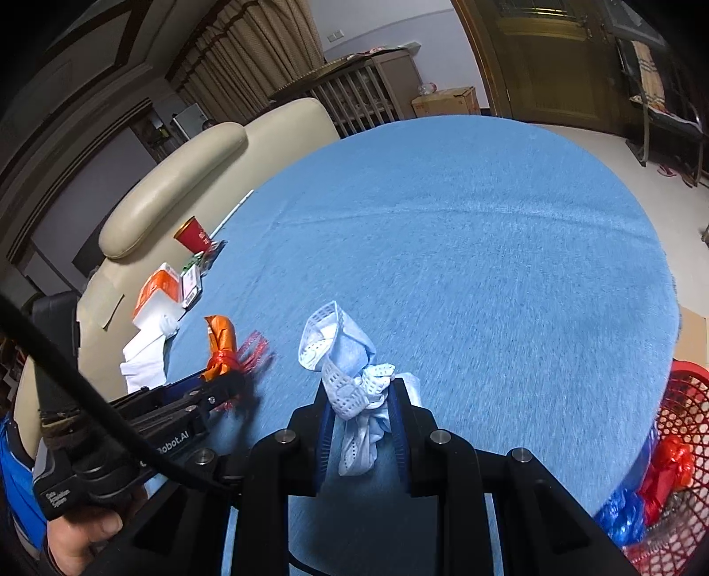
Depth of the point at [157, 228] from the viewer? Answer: Approximately 52.4 cm.
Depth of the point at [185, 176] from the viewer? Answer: Approximately 52.1 cm.
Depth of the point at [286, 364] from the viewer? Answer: Approximately 24.1 cm.
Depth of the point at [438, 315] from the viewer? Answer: Approximately 20.6 cm.
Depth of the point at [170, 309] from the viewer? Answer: Approximately 38.6 cm.
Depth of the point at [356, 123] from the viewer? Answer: Approximately 185.9 cm.
